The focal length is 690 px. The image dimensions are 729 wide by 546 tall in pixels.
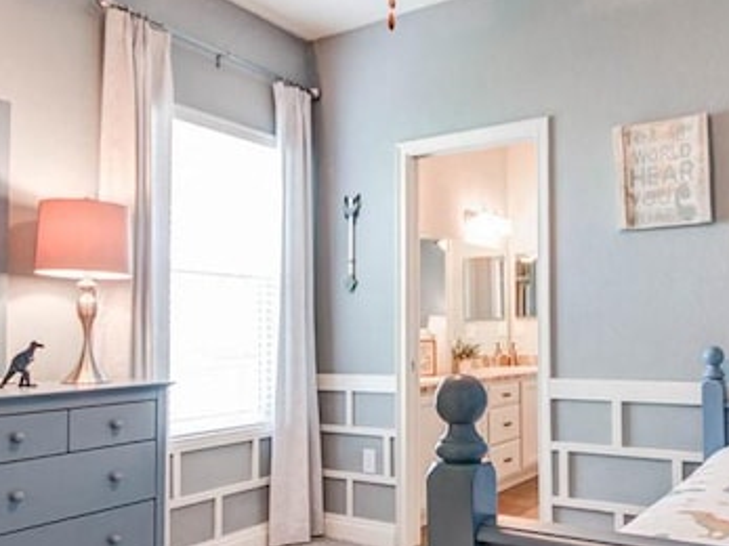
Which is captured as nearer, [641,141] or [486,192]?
[641,141]

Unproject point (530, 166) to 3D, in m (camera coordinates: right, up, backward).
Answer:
(1.48, 0.93, -6.01)

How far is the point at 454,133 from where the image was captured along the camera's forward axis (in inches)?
137

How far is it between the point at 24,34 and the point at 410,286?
194 cm

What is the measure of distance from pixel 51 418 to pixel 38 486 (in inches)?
8.2

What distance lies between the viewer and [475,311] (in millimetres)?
5445

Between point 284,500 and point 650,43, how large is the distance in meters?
2.82

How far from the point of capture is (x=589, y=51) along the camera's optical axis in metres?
3.07

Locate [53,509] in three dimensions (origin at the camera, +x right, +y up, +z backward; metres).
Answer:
(-0.97, -0.76, -2.32)

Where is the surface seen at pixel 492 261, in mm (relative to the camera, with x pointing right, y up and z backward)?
(1073, 93, -5619)

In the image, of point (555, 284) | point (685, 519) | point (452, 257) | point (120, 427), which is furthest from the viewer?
point (452, 257)

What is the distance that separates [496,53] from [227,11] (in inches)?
53.9

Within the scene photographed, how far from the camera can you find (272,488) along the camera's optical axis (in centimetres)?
360

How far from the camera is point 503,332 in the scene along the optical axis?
568 cm

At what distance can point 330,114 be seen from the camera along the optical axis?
4018mm

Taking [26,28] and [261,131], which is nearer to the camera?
[26,28]

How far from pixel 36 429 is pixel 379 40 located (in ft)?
8.38

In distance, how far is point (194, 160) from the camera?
351 centimetres

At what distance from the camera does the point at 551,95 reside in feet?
10.4

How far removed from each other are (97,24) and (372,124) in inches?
52.9

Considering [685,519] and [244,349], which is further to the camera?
[244,349]

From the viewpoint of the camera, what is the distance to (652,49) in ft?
9.45

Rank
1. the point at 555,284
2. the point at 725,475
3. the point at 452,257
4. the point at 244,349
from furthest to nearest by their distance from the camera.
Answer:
1. the point at 452,257
2. the point at 244,349
3. the point at 555,284
4. the point at 725,475
